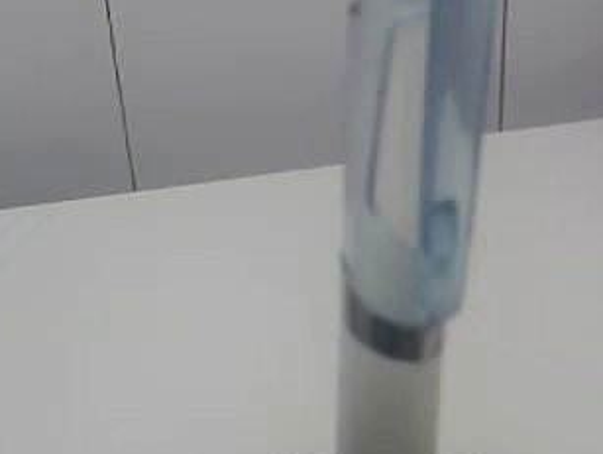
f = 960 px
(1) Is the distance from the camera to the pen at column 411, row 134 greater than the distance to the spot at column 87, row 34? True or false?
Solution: false
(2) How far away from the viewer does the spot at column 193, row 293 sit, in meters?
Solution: Depth: 0.651 meters.
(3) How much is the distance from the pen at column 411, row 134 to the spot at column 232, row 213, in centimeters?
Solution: Best guess: 68.4 centimeters.
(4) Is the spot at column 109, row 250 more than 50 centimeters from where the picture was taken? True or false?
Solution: true
